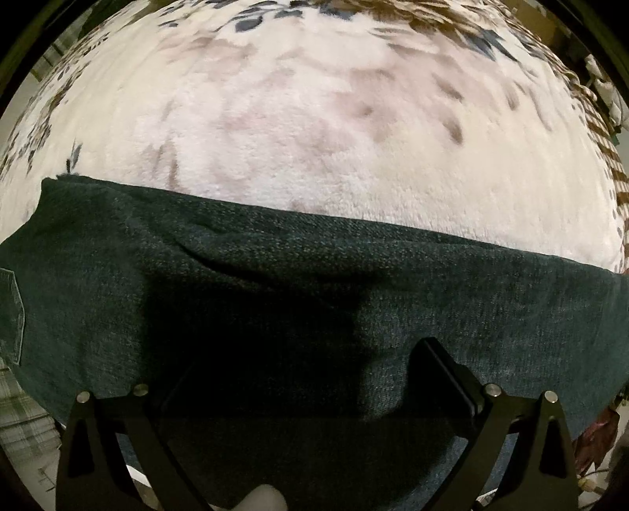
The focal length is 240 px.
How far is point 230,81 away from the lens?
0.334ft

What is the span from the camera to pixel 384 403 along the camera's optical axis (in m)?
0.096

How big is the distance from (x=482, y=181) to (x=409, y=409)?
4.69 inches

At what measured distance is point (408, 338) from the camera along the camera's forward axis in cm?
9.8

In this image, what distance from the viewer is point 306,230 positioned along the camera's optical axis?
0.322 ft

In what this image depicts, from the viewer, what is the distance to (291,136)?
0.101 m

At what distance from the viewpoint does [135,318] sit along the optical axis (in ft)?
0.312

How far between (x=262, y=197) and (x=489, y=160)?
119 mm

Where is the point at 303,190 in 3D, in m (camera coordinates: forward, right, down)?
(0.102, -0.006, -0.034)

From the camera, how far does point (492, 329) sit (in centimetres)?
9.9

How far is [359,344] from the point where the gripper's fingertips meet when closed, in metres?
0.038

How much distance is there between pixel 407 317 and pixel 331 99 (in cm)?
11.0

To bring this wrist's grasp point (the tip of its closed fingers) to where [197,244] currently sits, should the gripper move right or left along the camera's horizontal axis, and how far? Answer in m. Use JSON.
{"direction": "left", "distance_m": 0.051}

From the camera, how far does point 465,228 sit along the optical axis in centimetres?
9.8

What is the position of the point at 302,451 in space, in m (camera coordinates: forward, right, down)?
(0.094, -0.007, 0.091)

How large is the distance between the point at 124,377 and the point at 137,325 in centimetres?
3.5

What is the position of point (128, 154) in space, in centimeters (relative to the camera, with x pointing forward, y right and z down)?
(10.7, -12.2, -7.3)

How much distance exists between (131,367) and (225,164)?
4.62 inches

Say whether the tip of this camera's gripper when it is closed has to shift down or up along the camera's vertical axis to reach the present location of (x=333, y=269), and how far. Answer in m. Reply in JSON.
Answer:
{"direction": "up", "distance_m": 0.034}

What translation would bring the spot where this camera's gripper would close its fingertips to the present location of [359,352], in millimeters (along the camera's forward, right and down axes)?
(-34, 18, 1)

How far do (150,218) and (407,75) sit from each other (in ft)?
0.519

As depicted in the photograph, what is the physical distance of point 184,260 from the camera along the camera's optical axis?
9.4 cm
